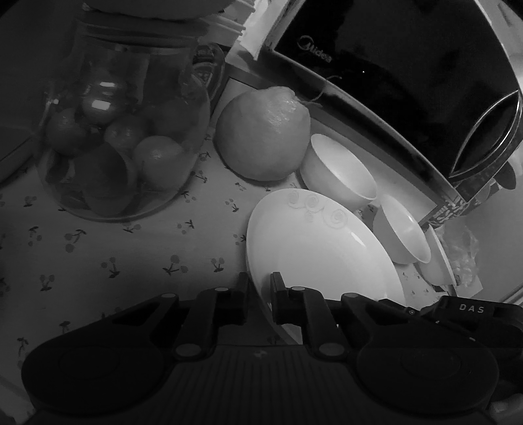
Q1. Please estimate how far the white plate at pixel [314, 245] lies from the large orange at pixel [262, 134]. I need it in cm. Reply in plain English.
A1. My estimate is 10.8 cm.

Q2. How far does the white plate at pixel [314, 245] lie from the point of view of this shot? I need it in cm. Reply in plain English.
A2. I'd estimate 21.4 cm.

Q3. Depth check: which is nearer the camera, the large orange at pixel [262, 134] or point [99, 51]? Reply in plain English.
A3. I'd say point [99, 51].

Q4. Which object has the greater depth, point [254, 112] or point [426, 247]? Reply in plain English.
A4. Point [426, 247], I'd say.

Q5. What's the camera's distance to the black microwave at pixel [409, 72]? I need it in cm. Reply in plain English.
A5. 19.0 cm or so.

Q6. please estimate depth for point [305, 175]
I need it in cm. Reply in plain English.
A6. Its depth is about 26.4 cm.

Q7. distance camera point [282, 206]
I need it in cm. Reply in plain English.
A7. Roughly 21.0 cm from the viewpoint.

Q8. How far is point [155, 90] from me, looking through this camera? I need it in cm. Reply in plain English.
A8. That's 11.4 cm.

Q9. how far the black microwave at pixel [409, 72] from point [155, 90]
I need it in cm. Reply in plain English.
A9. Approximately 25.2 cm.

